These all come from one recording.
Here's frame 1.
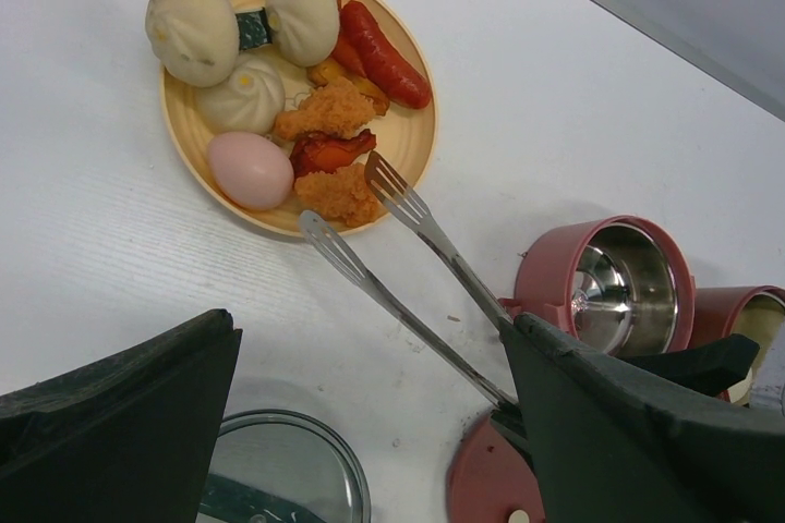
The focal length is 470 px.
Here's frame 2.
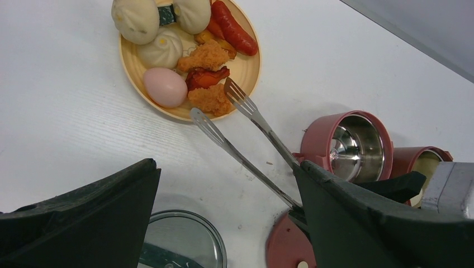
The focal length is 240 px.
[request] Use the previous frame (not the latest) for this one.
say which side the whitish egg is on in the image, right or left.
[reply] left
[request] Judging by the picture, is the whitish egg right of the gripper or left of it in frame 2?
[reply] left
